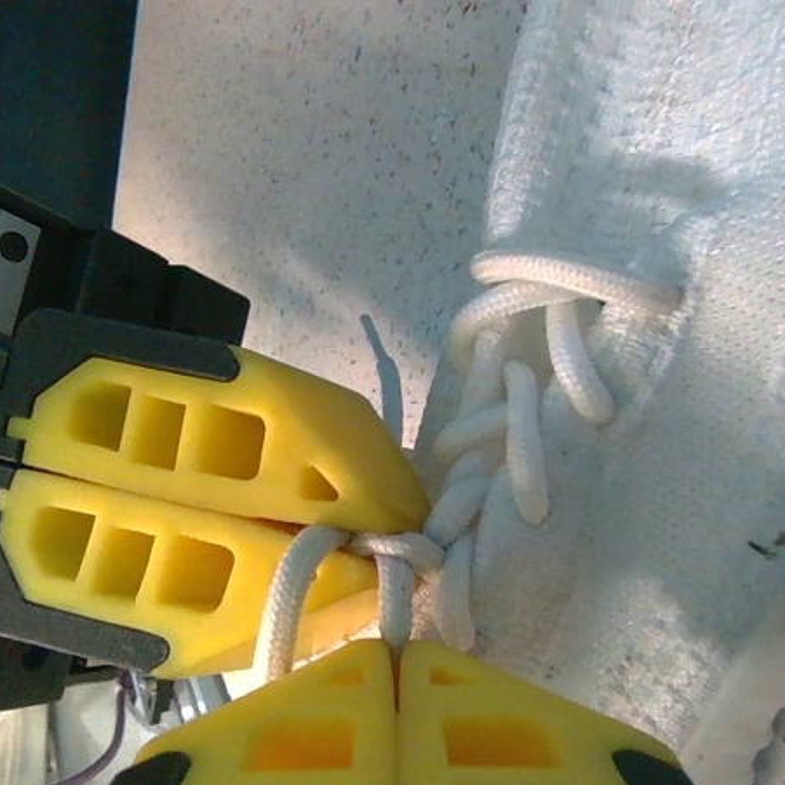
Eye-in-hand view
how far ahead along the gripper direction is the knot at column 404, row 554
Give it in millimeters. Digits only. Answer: 13
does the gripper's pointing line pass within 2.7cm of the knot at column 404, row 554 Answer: Yes
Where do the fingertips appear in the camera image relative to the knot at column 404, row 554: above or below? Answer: Below
